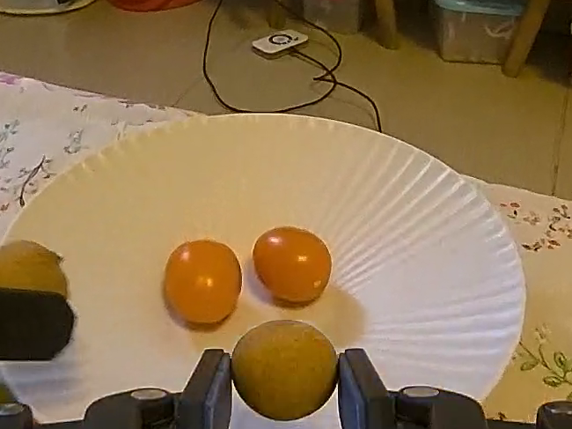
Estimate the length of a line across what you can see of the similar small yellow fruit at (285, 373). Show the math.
Real span ≈ 2.3 cm
Edges: (285, 320), (285, 420)
Span in the image = 420 - 320 = 100 px
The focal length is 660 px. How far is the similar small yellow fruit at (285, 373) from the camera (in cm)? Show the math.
Distance from the camera = focal length × real span / span in the image = 660 × 2.3 / 100 = 15.2 cm
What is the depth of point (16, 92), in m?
0.432
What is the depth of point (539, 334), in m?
0.262
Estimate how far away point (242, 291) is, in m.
0.285
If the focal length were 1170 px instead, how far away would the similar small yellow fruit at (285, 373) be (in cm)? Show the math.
Distance from the camera = focal length × real span / span in the image = 1170 × 2.3 / 100 = 26.9 cm
